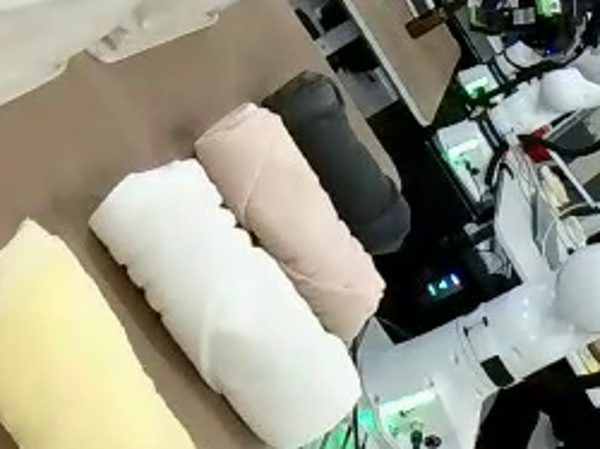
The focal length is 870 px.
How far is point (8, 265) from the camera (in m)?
0.372
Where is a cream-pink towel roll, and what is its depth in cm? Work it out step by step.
Position in the image: (265, 181)
Endpoints: (224, 117), (362, 328)
Size in pixels = sqrt((362 - 224)^2 + (328 - 117)^2) = 252 px
Physical size ≈ 21.5 cm
Distance = focal length * physical size / size in pixels = 870 * 21.5 / 252 = 74.2 cm
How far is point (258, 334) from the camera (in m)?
0.545
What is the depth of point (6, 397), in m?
0.373
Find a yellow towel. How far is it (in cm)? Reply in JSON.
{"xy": [37, 337], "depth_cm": 37.4}
